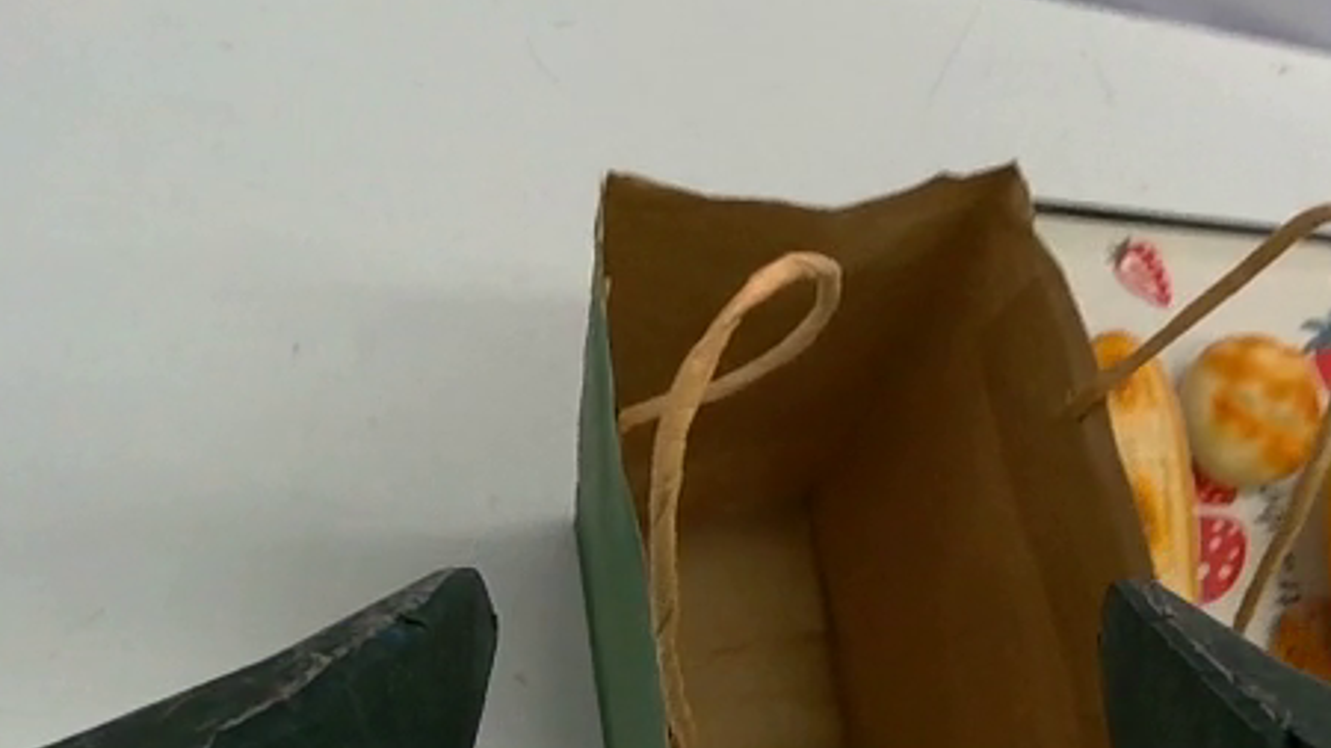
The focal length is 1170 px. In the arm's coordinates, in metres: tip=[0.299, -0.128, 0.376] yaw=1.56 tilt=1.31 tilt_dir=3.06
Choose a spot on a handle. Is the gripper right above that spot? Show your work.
Handle: pixel (1172, 329)
Spot straight below the gripper: (677, 744)
Error right in the image ≈ 0.102 m
Error up in the image ≈ 0.093 m
Image right, in the arm's axes = (cos(yaw), sin(yaw)) = (cos(1.56), sin(1.56)) = (0.011, 1.000)
Image up, in the arm's axes = (-sin(yaw), cos(yaw)) = (-1.000, 0.011)
Move = error right × image right + error up × image up = 0.102 × (0.011, 1.000) + 0.093 × (-1.000, 0.011) = (-0.092, 0.103) m
Target = tip + move = (0.299, -0.128) + (-0.092, 0.103) = (0.207, -0.025) m
Length of the move = √((-0.092)² + 0.103²) = 0.138 m
Lined up (within 0.02 m)? 0.138 ≥ 0.02, so no
